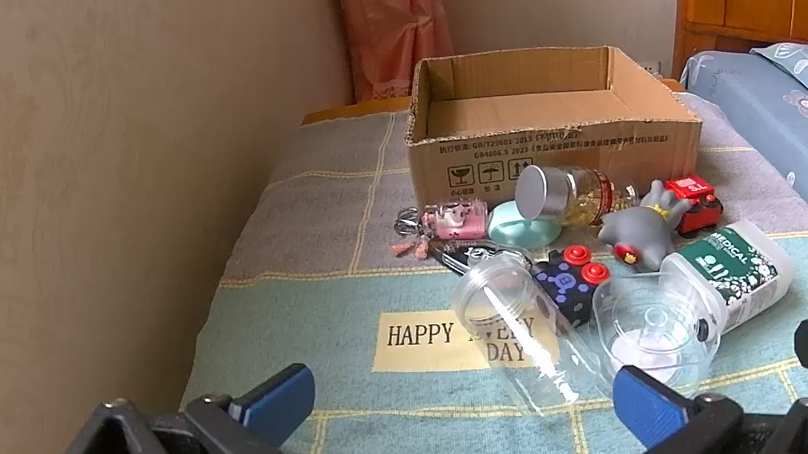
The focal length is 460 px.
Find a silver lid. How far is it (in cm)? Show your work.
Location: (543, 186)
Edge pixels: (542, 167), (542, 217)
Apparent size = 217 − 167 = 50 px
Actual size ≈ 3.5 cm
Distance = focal length × actual size ÷ apparent size = 460 × 3.5 ÷ 50 = 32.2 cm
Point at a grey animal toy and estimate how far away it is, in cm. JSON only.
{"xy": [639, 234], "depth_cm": 30.5}
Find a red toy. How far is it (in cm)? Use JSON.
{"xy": [707, 209], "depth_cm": 34.1}
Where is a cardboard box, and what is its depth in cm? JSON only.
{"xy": [488, 114], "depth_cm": 51.6}
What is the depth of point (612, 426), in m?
0.242
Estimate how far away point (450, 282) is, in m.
0.343
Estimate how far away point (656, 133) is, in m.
0.347
